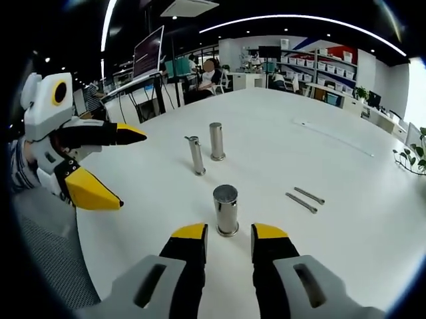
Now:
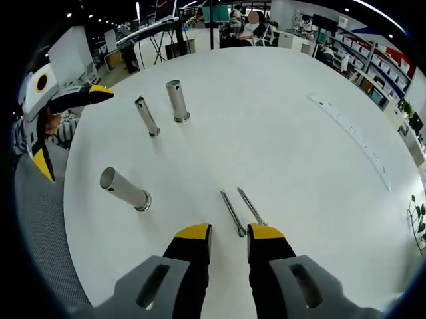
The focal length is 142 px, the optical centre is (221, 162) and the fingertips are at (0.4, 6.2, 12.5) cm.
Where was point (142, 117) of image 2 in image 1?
[193, 156]
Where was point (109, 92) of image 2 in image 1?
[141, 133]
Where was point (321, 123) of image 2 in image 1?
[311, 137]
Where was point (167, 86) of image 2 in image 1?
[210, 126]
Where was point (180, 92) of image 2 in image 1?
[220, 133]
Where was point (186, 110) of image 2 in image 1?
[222, 149]
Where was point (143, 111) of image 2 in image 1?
[196, 149]
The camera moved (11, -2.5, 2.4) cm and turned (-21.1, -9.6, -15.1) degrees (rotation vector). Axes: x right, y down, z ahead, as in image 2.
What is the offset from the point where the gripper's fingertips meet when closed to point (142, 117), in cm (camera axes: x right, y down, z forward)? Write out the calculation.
In image 1: (193, 156)
Lens distortion: too large to triangulate
Estimated depth ≈ 16.0 cm
Right of the camera ≈ -10.5 cm
Down from the camera ≈ -6.0 cm
From the fingertips = (right, down, depth) - fingertips = (-10.5, -6.0, 16.0) - (0.4, 6.2, 12.5) = (-10.9, -12.2, 3.5) cm
If I closed now, would that point be between the fingertips? no
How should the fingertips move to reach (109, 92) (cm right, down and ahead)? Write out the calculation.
In image 1: (141, 133)
Lens distortion: too large to triangulate
Estimated depth ≈ 14.5 cm
Right of the camera ≈ -17.2 cm
Down from the camera ≈ -10.7 cm
From the fingertips = (right, down, depth) - fingertips = (-17.2, -10.7, 14.5) - (0.4, 6.2, 12.5) = (-17.6, -16.9, 2.0) cm
If I closed now, would that point be between the fingertips? no
